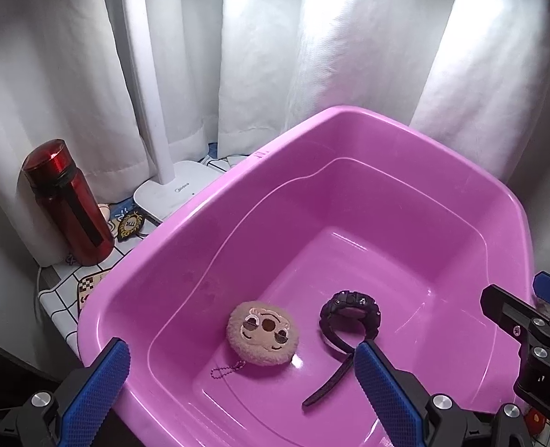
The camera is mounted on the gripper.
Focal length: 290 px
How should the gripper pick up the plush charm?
Grip its soft body gently from both sides
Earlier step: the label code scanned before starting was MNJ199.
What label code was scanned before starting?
MNJ199
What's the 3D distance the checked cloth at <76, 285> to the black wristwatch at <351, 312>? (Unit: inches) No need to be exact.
15 inches.
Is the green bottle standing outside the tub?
The bottle standing outside the tub is red, not green.
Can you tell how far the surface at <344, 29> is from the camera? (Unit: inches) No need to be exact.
9 inches.
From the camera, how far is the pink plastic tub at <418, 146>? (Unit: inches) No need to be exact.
11 inches.
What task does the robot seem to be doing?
Moving small items into or out of a container
